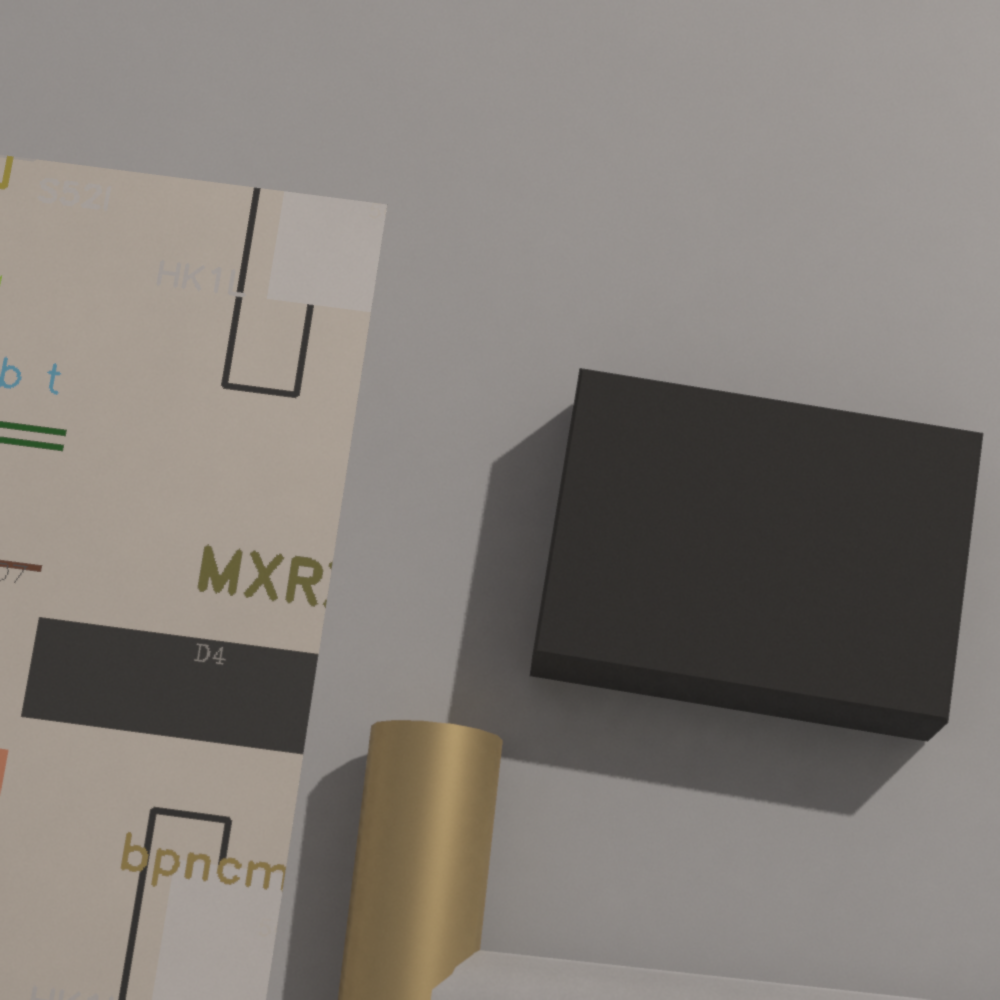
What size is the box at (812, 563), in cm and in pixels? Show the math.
Physical span ≈ 8.4 cm
Edges: (554, 521), (964, 588)
Span in the image = √((964 - 554)² + (588 - 521)²) = 415 px
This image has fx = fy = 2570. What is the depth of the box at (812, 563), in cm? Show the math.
Depth = focal length × physical span / span in the image = 2570 × 8.4 / 415 = 52.0 cm
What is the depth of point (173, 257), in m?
0.562
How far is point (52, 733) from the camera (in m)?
0.535
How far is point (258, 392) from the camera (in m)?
0.554
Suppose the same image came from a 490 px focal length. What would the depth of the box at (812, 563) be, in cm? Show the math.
Depth = focal length × physical span / span in the image = 490 × 8.4 / 415 = 9.9 cm
